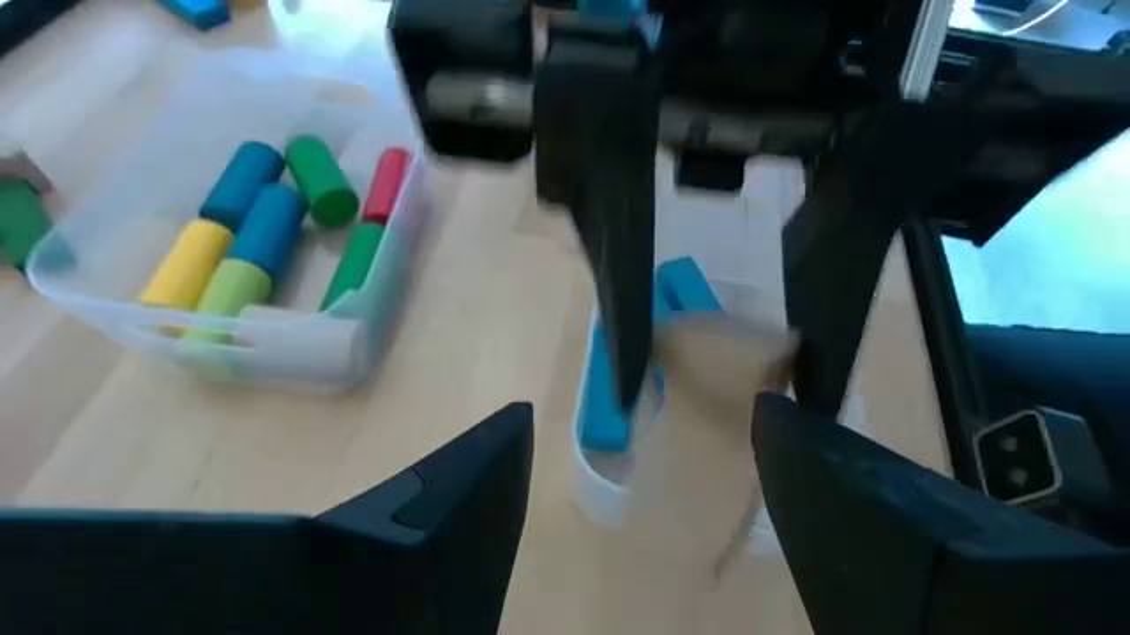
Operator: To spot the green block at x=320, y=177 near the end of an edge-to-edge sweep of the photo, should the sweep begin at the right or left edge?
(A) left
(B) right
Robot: (B) right
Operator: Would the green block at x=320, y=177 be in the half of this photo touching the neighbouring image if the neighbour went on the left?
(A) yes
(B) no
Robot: (A) yes
